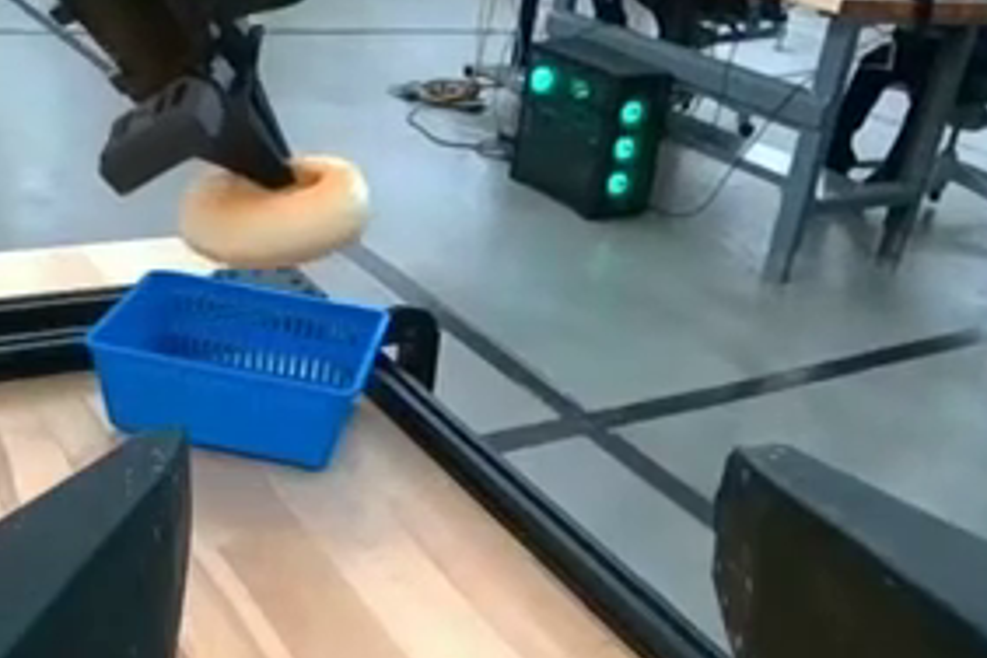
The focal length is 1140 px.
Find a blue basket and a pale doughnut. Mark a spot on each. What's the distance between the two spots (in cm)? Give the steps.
Blue basket: pixel (215, 376), depth ≈ 61.4 cm
Pale doughnut: pixel (257, 225), depth ≈ 57.8 cm
Offset in the image plane ≈ 8.4 cm
Depth offset = 61.4 - 57.8 = 3.6 cm
Straight-line distance = sqrt(offset in the image plane^2 + depth offset^2) = sqrt(8.4^2 + 3.6^2) = 9.1 cm
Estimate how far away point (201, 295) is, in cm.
71.1
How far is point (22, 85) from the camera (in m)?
4.199
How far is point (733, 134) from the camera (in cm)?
384.8
